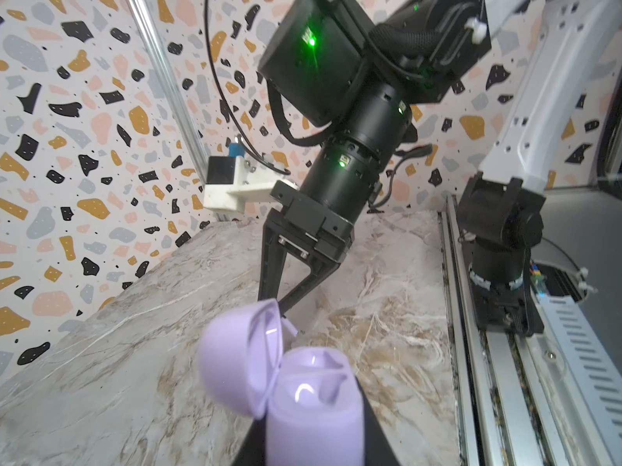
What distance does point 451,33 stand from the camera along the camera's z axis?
0.189 meters

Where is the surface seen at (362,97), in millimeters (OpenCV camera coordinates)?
(41, -98, 209)

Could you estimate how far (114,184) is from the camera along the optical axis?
25.75 inches

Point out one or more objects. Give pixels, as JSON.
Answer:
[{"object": "open lavender plastic charging case", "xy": [308, 403]}]

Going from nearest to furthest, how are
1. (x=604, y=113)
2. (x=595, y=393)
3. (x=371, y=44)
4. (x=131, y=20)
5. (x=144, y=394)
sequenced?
(x=371, y=44), (x=595, y=393), (x=144, y=394), (x=604, y=113), (x=131, y=20)

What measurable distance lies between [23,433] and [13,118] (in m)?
0.507

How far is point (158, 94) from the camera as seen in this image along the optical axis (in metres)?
0.768

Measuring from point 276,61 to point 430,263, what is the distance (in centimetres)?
41.2

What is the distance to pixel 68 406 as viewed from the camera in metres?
0.379

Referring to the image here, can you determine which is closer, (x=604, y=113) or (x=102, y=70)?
(x=604, y=113)

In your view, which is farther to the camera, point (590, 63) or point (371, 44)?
point (590, 63)

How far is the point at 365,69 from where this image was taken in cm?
19.5

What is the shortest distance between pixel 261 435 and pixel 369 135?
19.5 cm

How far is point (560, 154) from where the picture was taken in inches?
22.07

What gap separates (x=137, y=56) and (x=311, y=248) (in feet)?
2.702

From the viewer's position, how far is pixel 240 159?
0.237 m

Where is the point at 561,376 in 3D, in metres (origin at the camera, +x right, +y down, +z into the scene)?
(0.265, 0.142, 0.268)

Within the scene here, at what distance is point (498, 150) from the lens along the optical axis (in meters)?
0.316
